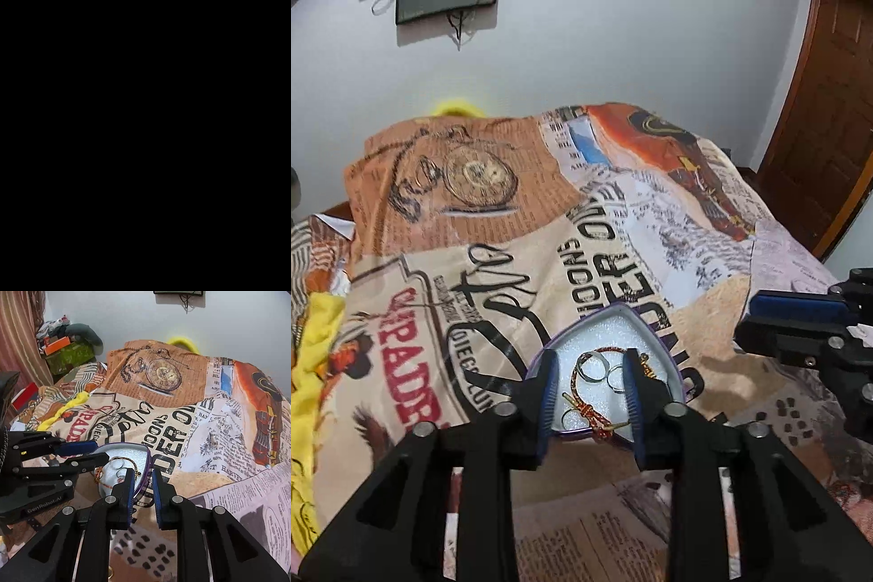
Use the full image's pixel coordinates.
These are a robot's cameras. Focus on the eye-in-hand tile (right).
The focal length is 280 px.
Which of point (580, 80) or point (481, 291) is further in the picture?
point (580, 80)

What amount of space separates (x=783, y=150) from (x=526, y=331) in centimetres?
215.6

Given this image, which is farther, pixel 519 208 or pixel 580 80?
pixel 580 80

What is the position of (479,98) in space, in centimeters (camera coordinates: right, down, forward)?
(-44.9, -82.5, 91.0)

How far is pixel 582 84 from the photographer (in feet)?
3.32

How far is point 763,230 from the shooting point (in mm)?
331

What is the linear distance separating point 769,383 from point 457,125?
59.1 cm

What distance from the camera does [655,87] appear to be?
3.640ft

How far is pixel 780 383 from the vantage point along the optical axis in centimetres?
15.5

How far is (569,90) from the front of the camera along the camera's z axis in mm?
1023

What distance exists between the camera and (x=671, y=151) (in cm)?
50.1

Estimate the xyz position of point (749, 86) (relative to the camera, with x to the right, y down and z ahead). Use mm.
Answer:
(1075, -1335, 1156)

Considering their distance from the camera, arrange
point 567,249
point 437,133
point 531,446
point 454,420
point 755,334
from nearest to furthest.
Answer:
1. point 531,446
2. point 755,334
3. point 454,420
4. point 567,249
5. point 437,133

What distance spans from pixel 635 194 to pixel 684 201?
83mm

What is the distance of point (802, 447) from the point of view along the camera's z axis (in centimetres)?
12.0

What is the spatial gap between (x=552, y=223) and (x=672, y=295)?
20.2 cm

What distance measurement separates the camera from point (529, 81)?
0.93 meters
